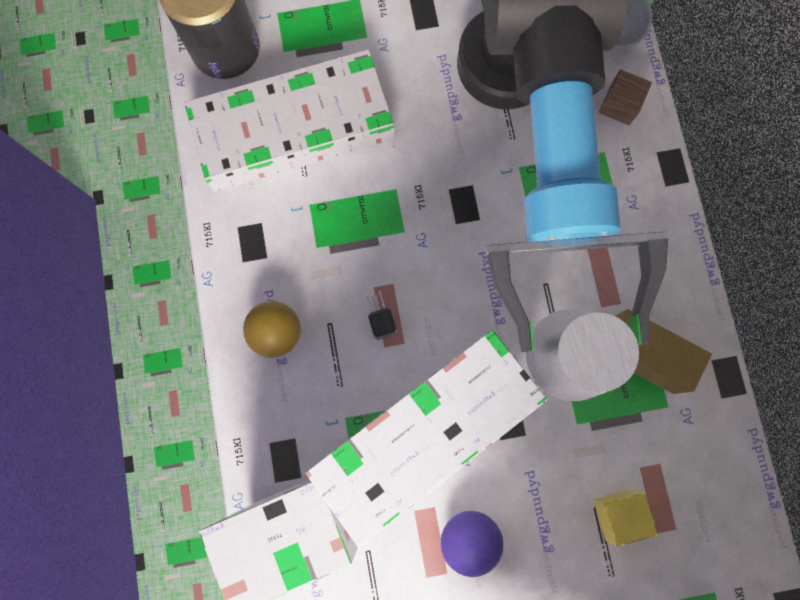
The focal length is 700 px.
Prompt: Distance of the block at pixel (x=625, y=97) from the lens?
(1) 702 millimeters (2) 1076 millimeters (3) 1647 millimeters
Response: 1

Prompt: camera to the cup at pixel (x=581, y=354) distance pls
(1) 420 millimeters (2) 805 millimeters (3) 114 millimeters (4) 219 millimeters
Response: 1

Prompt: Find the distance between the ball at pixel (x=271, y=329) and the camera.
(1) 1247 millimeters (2) 643 millimeters (3) 2419 millimeters
Response: 2

Prompt: Which is further into the scene, the spot at pixel (x=473, y=520) or the spot at pixel (x=108, y=265)?
(1) the spot at pixel (x=473, y=520) (2) the spot at pixel (x=108, y=265)
Response: 2

Prompt: The spot at pixel (x=151, y=18) or the spot at pixel (x=295, y=166): which one is farther away from the camera?
(1) the spot at pixel (x=295, y=166) (2) the spot at pixel (x=151, y=18)
Response: 2

